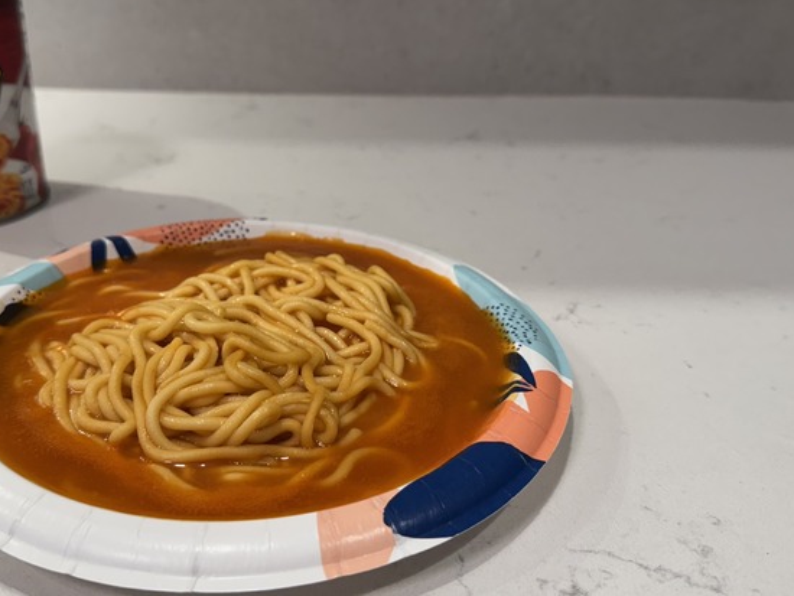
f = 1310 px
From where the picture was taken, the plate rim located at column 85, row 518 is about 40.6 cm away.
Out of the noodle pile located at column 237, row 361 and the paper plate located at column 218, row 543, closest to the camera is the paper plate.
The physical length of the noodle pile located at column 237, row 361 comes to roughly 14.7 cm.
